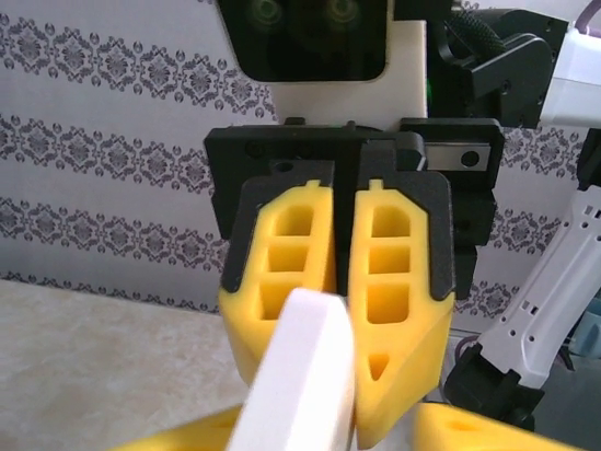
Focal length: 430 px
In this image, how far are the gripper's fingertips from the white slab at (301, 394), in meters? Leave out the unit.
0.034

